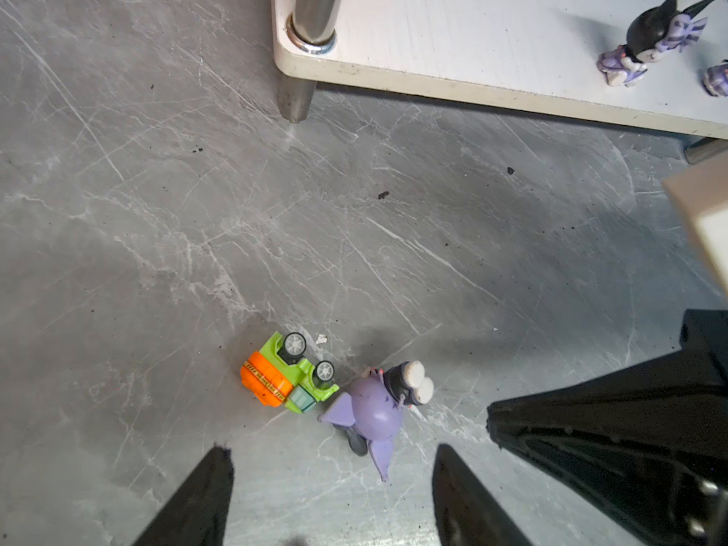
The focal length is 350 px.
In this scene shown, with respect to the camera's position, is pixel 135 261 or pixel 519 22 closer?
pixel 135 261

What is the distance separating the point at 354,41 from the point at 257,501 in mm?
260

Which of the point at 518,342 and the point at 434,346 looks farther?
the point at 518,342

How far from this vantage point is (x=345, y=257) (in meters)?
0.248

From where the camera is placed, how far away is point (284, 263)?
0.231 m

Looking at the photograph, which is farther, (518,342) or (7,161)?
(518,342)

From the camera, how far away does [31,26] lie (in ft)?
0.685

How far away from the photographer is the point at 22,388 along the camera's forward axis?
0.164 metres

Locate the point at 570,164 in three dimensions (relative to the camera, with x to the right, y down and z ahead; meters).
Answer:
(0.198, -0.100, 0.359)

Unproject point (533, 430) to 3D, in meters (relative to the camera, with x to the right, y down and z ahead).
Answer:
(0.071, 0.062, 0.157)

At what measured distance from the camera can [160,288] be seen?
7.84 inches

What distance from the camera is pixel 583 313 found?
314 mm

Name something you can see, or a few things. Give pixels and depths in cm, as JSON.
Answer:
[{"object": "fallen figurine", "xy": [372, 409], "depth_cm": 19.6}]

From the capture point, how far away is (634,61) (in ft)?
0.927

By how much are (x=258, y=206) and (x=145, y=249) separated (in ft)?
0.244

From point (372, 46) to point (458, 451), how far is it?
253mm

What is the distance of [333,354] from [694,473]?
6.44 inches

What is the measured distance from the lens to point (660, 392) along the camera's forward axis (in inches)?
5.40
